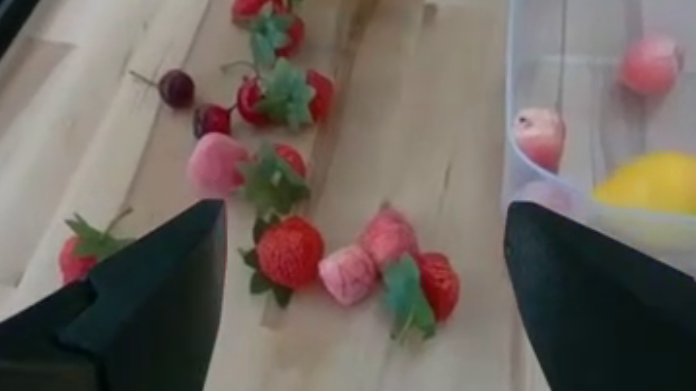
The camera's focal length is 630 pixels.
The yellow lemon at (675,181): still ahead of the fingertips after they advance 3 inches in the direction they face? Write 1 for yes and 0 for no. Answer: 1
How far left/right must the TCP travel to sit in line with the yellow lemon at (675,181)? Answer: Roughly 6 inches right.
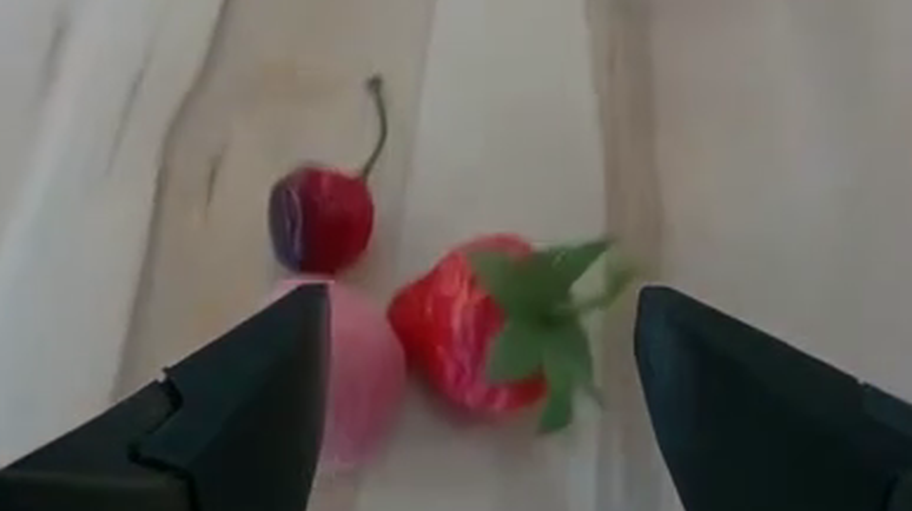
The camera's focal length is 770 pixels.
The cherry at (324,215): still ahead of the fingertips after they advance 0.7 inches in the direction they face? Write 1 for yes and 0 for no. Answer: 1
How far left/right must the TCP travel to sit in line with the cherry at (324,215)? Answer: Roughly 1 inch left.
